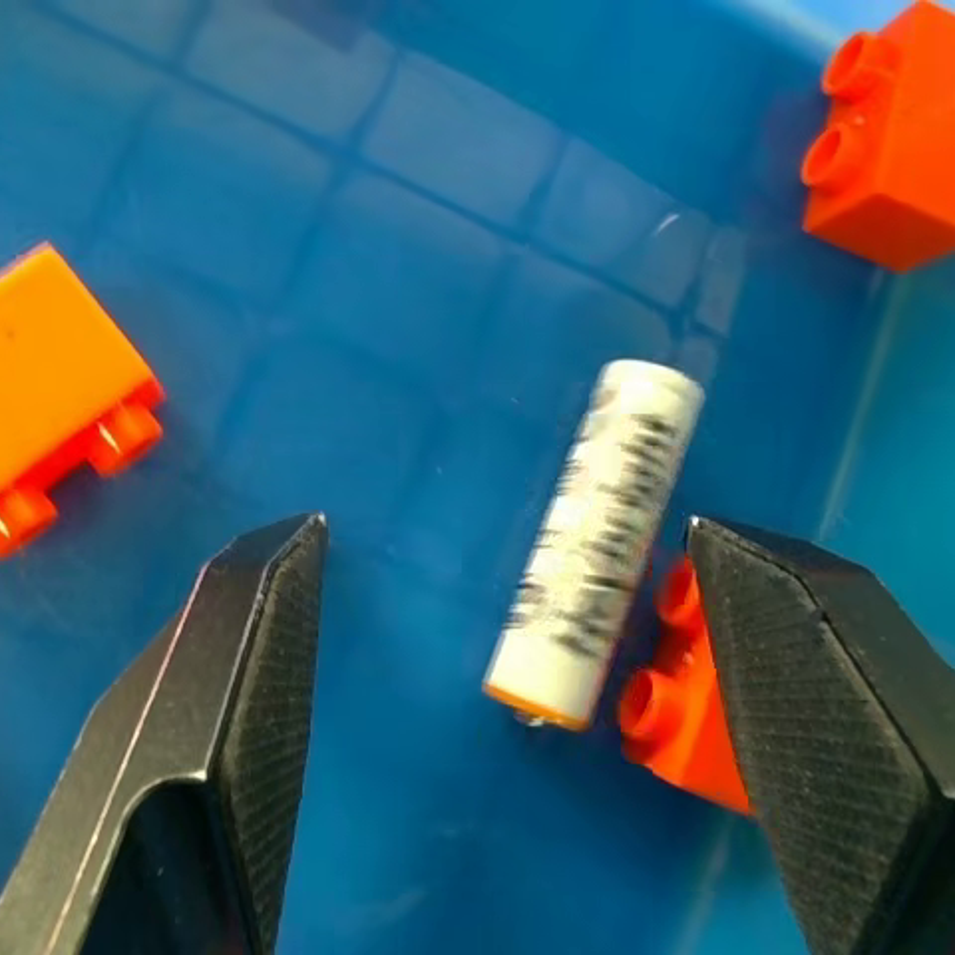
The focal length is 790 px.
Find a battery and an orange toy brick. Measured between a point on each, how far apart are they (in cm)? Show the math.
Battery: at (554, 651), depth ≈ 11.1 cm
Orange toy brick: at (20, 386), depth ≈ 9.6 cm
Gap across the image ≈ 7.7 cm
Depth gap = 11.1 − 9.6 = 1.5 cm
Total distance = √(gap across the image² + depth gap²) = √(7.7² + 1.5²) = 7.8 cm
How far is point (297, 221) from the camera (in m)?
0.123
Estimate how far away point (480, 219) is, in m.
0.129
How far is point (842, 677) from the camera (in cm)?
6.9
